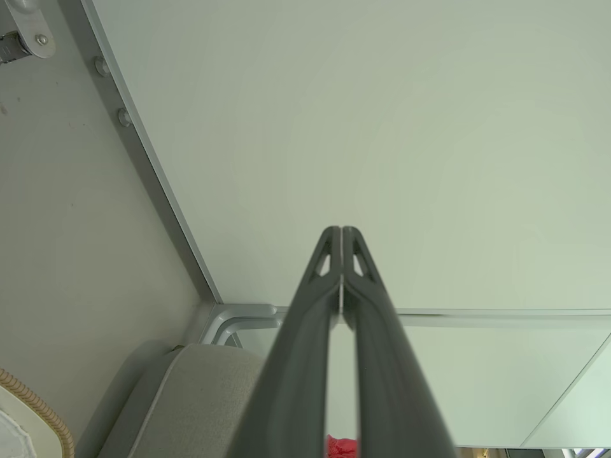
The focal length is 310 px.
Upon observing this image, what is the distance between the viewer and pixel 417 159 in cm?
57.0

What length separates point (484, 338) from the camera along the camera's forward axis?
2.834 ft

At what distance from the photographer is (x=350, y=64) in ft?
1.608

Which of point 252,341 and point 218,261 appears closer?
point 218,261

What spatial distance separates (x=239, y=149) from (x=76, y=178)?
0.288 m

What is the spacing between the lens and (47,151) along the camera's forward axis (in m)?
0.514

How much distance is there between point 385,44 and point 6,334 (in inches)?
27.69

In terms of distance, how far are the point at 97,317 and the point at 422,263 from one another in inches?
27.08

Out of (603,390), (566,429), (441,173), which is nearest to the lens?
(441,173)

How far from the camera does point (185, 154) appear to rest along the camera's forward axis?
0.643m

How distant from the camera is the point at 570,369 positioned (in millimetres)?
895

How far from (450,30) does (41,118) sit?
651mm

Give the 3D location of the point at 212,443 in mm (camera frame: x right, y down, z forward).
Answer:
(-158, 369, 548)

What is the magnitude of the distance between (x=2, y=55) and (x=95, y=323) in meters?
0.455

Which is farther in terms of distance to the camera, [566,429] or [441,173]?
[566,429]

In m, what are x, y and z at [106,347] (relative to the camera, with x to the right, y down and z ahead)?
(-0.386, 0.231, 0.630)

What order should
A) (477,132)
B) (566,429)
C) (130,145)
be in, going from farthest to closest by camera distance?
(566,429) > (130,145) > (477,132)

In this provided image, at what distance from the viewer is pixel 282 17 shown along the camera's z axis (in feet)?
1.529

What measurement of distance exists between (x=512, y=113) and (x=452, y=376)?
0.868 m

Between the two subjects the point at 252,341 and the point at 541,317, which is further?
the point at 252,341

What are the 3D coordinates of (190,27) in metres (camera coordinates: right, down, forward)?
(-0.184, -0.325, 0.496)

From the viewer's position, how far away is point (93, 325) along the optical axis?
0.601m

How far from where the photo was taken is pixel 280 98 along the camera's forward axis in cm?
54.3
